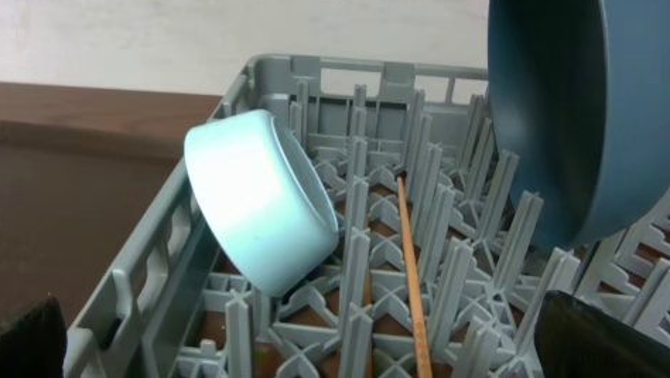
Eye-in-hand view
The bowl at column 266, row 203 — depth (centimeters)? Close to 23.7 centimeters.
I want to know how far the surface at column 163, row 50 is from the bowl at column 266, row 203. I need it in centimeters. ~43.5 centimeters
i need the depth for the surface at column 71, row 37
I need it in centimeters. About 57.1 centimeters from the camera.
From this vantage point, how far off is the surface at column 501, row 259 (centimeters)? Looks like 32.1 centimeters.
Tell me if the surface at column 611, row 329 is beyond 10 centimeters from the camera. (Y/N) N
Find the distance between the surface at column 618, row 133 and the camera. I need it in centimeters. Around 19.0 centimeters.
